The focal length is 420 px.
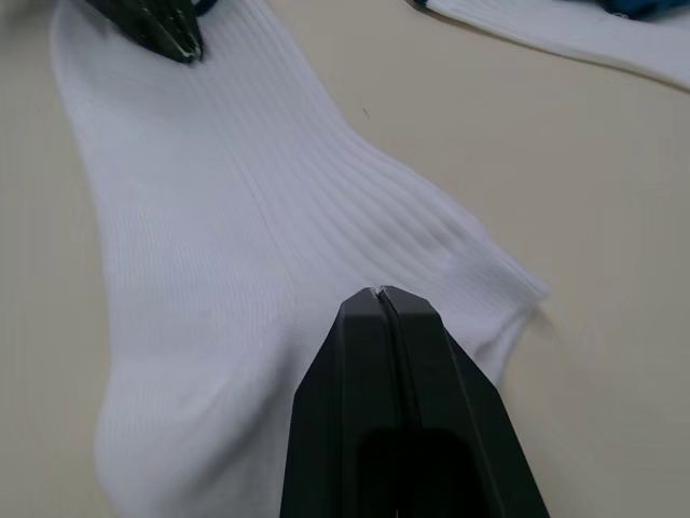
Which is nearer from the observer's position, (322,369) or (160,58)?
(322,369)

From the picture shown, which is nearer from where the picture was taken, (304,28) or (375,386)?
(375,386)

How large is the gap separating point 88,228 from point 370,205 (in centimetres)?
7.6

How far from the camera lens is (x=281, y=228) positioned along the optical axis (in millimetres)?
114

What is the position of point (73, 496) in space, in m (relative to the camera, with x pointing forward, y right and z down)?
(0.076, -0.050, 0.044)

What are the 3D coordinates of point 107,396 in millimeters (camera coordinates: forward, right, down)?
(87, -50, 29)

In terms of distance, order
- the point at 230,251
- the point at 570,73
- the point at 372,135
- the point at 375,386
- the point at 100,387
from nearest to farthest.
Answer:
the point at 375,386, the point at 100,387, the point at 230,251, the point at 372,135, the point at 570,73

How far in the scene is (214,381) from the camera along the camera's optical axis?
8.7 centimetres

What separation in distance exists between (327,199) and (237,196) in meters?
0.026

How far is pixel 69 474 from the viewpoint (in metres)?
0.078

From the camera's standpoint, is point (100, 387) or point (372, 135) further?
point (372, 135)

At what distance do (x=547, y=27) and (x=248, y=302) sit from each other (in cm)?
16.7

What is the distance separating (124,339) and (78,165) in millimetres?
61

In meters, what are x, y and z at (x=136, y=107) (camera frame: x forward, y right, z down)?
(0.136, -0.068, -0.049)

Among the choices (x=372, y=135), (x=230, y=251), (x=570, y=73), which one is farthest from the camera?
(x=570, y=73)

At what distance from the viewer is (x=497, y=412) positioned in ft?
0.204

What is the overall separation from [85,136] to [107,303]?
0.060m

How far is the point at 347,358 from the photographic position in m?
0.066

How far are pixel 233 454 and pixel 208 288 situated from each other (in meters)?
0.040

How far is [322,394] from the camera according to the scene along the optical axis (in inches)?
2.55

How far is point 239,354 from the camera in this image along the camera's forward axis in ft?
0.299

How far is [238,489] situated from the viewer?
3.04 inches

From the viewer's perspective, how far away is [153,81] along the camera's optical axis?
0.464 ft
